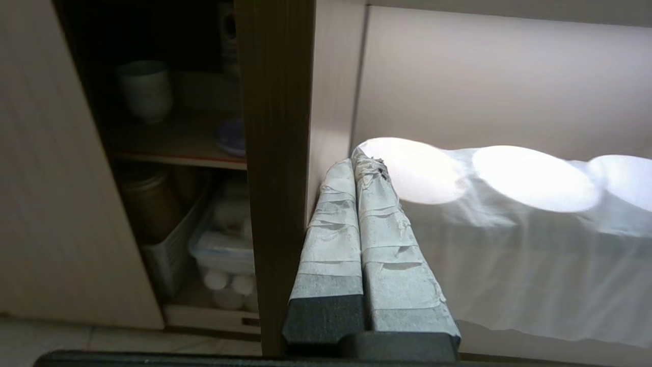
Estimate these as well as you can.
Q1. Estimate depth: the spot at (531, 168). A rough figure will do.
A1. 717 mm.

Q2. From where this photo was taken, how far away is the spot at (177, 111)? A rough figure will do.
A2. 857 mm.

Q3. What's the distance from my viewpoint to the spot at (201, 289)? A rough figure will do.
A3. 884 mm.

Q4. Determine whether the spot at (33, 183) is positioned farther from the camera than the spot at (183, 215).
A4. No.

Q5. Compare the spot at (229, 113) with the spot at (617, 234): which one is closer to the camera?
A5. The spot at (617, 234).

Q6. How far is the spot at (229, 113) from the spot at (201, 289)? A rough figure will do.
A6. 481 mm.

Q7. What's the straight distance from the spot at (617, 234) over to the spot at (33, 183)? A rough figure will do.
A7. 1084 mm.

